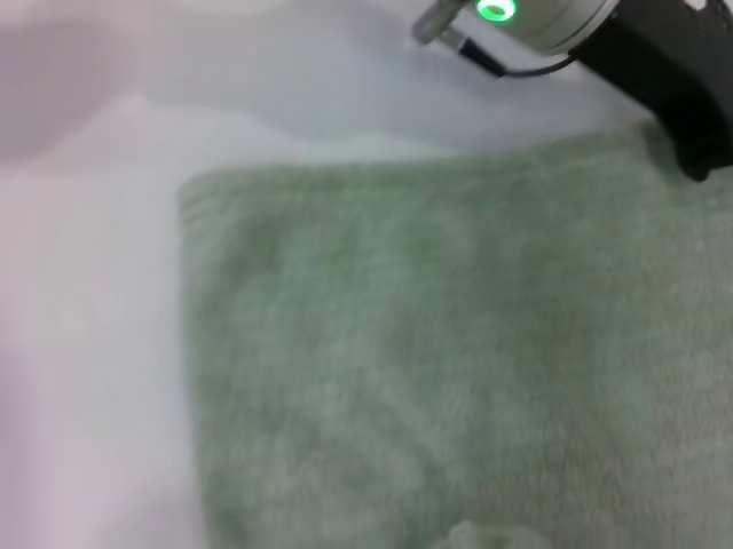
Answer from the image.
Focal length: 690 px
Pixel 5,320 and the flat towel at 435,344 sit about 0.177 metres from each other.
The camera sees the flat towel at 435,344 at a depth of 0.289 metres.
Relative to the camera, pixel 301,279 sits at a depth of 0.296 metres.
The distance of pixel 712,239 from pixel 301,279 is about 0.190 metres.
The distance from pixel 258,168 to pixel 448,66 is 0.119 metres.
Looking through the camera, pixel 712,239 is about 0.324 metres away.
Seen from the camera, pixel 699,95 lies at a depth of 0.293 metres.
